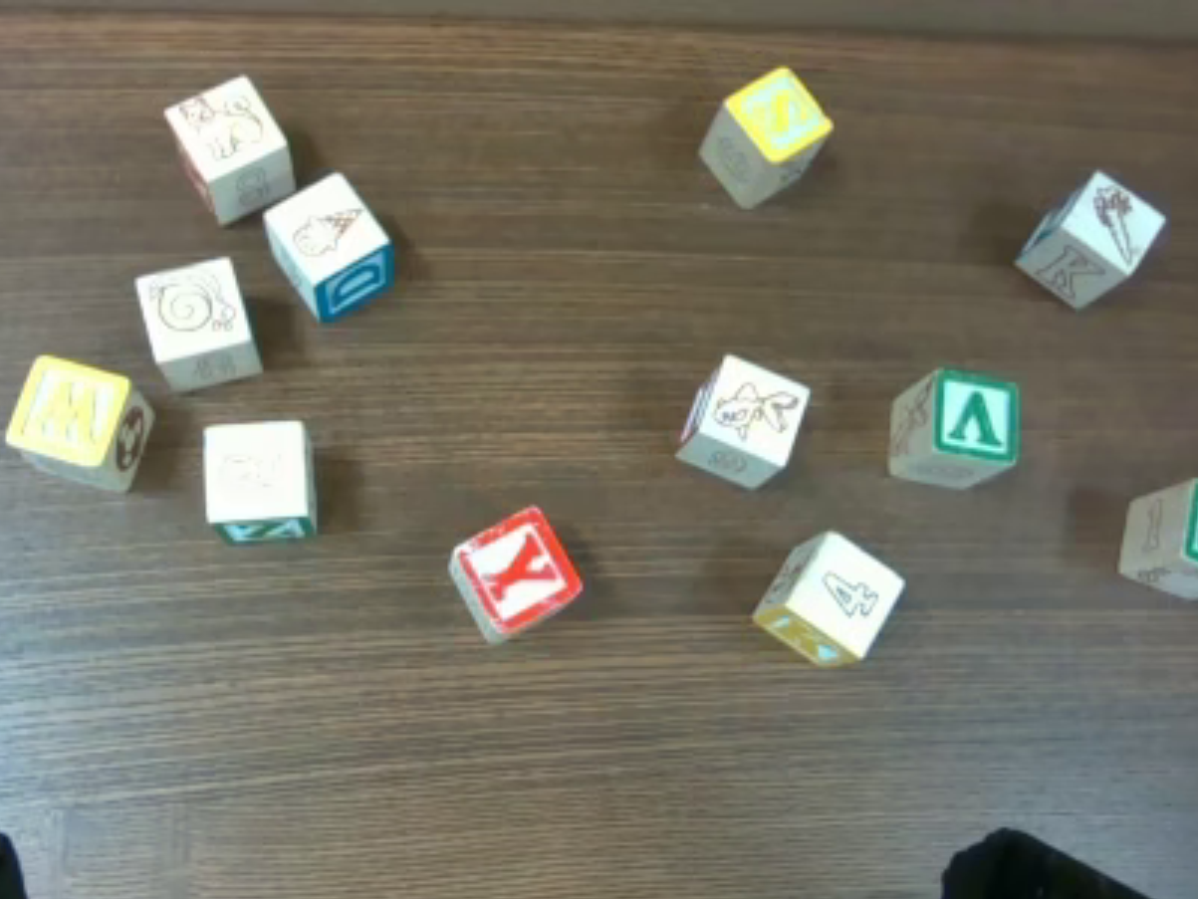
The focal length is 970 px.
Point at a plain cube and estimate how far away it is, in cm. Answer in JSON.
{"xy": [333, 249], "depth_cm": 30.9}
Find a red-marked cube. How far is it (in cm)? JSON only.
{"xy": [518, 583], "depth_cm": 29.0}
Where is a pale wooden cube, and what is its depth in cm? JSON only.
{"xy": [1196, 551], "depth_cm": 31.5}
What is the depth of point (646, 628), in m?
0.322
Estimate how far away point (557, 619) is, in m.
0.320
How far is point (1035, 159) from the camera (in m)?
0.381
